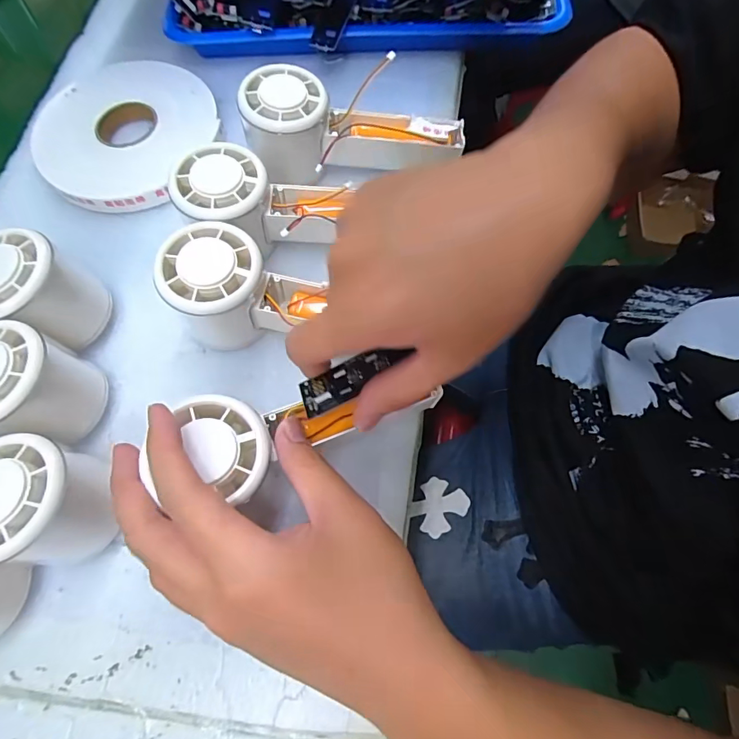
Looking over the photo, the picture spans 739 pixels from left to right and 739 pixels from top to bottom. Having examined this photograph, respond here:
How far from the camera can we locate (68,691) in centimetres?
22.1

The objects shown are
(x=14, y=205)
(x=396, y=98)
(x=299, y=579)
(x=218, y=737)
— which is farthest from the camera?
(x=396, y=98)

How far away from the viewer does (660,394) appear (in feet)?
1.005

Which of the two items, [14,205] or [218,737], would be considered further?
[14,205]

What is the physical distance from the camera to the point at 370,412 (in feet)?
0.683

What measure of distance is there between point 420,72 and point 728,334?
0.325m

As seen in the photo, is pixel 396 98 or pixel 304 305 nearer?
pixel 304 305

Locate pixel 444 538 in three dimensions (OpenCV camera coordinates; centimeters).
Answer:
(6.6, 14.9, 39.3)

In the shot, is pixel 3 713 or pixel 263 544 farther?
pixel 3 713

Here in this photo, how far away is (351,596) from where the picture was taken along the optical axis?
17.3cm

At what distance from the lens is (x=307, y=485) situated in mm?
200

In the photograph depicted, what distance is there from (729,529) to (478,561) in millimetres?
178

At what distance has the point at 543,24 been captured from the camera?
0.355 m

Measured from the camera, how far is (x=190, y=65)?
1.219 feet

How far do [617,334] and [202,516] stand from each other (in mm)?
317

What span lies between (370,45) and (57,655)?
0.464 m

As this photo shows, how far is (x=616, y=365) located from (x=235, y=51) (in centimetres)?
40.3

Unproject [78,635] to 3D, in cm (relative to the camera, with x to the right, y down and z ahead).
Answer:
(-15.0, 13.7, 23.0)

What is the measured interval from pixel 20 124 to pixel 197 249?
64.5 centimetres

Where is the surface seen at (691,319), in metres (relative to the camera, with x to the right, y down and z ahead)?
(0.198, -0.031, 0.274)

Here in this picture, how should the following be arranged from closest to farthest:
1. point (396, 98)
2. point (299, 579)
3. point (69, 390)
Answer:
point (299, 579) → point (69, 390) → point (396, 98)

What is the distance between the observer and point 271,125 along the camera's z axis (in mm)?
278

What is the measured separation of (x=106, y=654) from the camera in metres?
0.227
